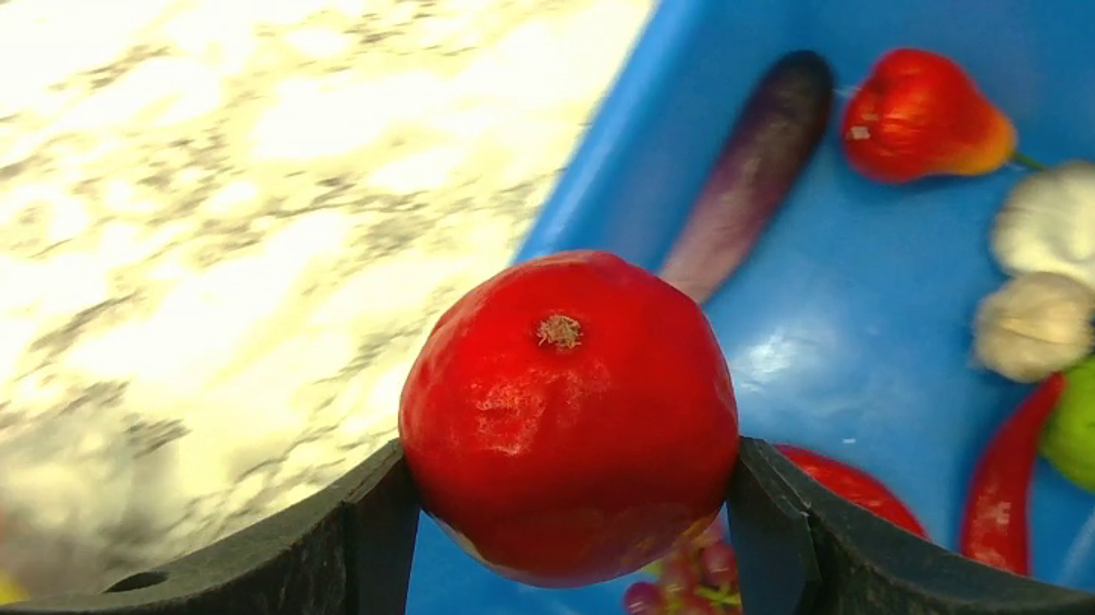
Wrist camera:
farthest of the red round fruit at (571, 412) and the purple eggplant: The purple eggplant
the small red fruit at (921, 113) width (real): 6.8 cm
